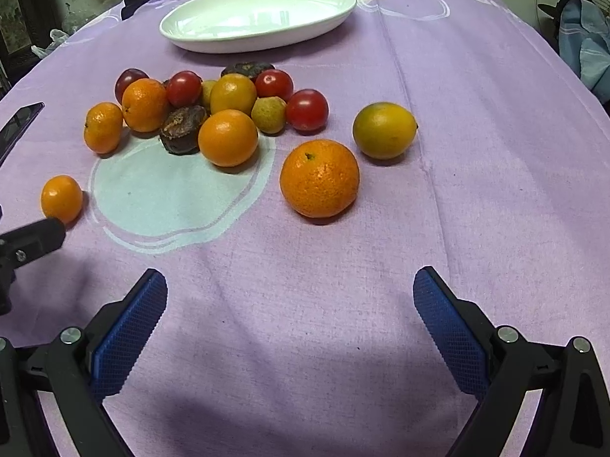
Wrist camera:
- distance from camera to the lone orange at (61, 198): 167 mm.
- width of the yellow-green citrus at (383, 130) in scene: 39 mm.
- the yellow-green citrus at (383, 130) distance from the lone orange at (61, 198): 219 mm.
